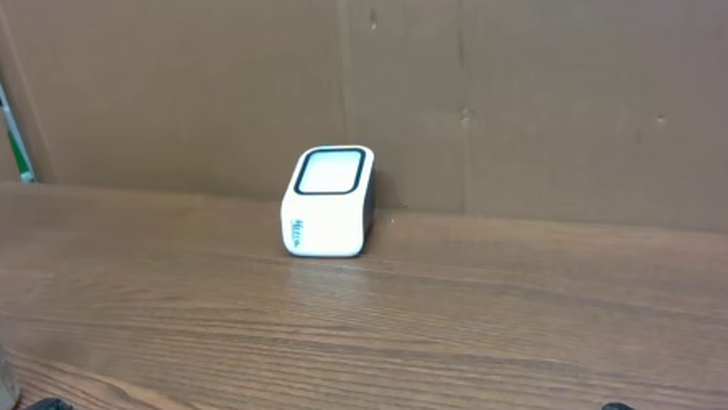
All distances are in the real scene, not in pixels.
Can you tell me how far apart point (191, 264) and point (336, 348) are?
0.239 meters

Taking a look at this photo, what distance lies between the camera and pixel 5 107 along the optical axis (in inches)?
37.43

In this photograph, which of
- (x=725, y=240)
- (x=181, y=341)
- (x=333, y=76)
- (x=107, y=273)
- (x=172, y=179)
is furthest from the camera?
(x=172, y=179)

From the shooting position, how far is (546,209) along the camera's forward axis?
0.609m

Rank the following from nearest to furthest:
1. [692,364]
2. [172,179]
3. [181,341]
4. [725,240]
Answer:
1. [692,364]
2. [181,341]
3. [725,240]
4. [172,179]

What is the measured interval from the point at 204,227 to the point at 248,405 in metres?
0.356

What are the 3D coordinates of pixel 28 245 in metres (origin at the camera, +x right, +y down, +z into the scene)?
(-0.442, 0.053, 0.674)

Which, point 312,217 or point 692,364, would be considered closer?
point 692,364

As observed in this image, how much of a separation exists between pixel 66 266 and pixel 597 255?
58.0 cm

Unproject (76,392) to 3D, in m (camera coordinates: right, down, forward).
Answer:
(-0.222, 0.145, 0.390)

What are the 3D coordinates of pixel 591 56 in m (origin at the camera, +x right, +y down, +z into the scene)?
(0.221, -0.144, 0.536)

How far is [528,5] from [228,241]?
0.412 meters

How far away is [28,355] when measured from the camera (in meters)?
0.439

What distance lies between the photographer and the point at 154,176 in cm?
85.2

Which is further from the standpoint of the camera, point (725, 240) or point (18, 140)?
point (18, 140)

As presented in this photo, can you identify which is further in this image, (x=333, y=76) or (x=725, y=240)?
(x=333, y=76)

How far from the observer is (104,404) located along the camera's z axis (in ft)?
1.235

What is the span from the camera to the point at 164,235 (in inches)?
26.19

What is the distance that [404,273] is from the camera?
20.62 inches

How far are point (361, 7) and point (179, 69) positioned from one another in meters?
0.295

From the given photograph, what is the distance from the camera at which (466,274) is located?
0.510 m

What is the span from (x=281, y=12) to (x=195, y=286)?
34.5 centimetres

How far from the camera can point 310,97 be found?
0.679m
